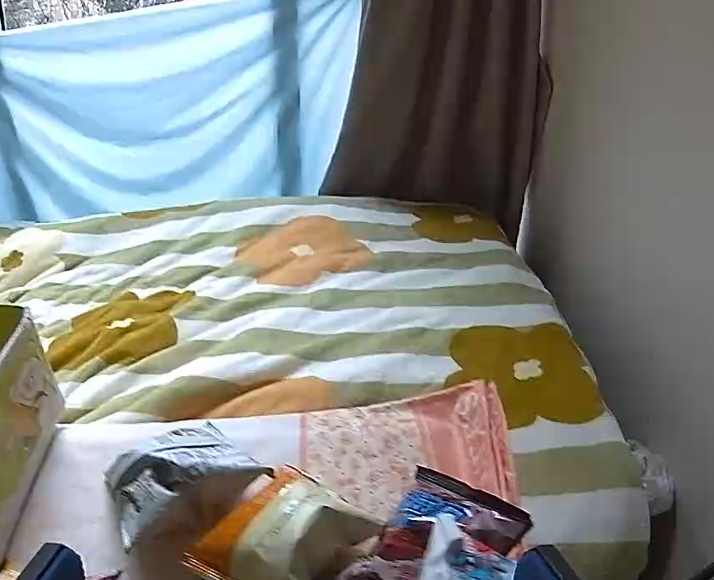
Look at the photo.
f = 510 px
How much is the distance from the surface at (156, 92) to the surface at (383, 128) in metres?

Approx. 0.7 meters.

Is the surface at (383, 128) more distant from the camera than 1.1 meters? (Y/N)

Y.

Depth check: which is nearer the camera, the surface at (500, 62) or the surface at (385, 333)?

The surface at (385, 333).

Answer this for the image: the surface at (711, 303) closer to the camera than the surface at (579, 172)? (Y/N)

Y.

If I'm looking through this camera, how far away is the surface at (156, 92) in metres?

Approx. 1.5 meters.

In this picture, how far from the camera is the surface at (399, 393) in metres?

Approx. 0.8 meters.

